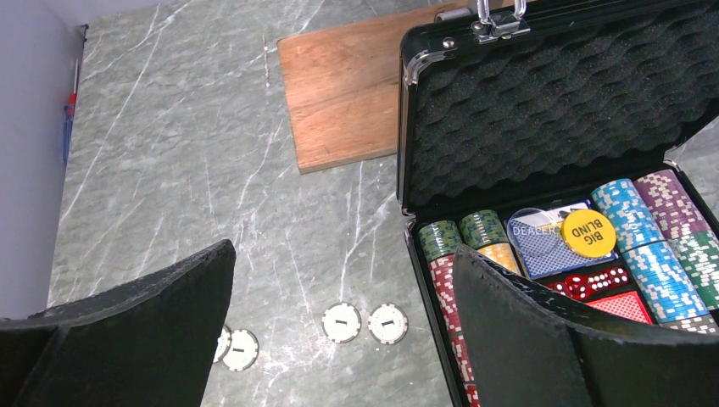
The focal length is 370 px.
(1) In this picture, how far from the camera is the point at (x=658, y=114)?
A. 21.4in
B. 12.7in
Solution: B
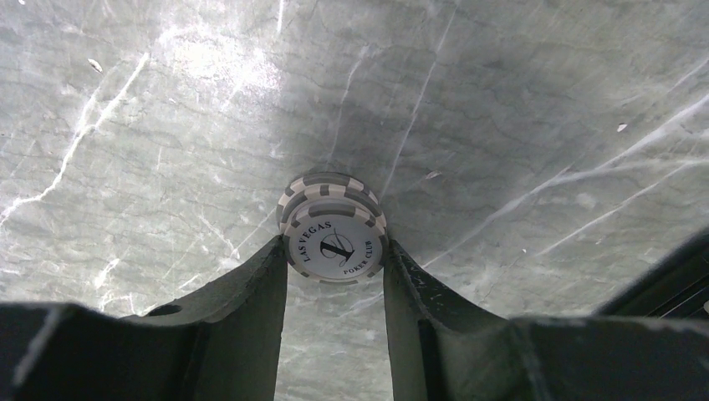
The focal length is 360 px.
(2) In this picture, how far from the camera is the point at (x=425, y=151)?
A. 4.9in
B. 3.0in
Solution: A
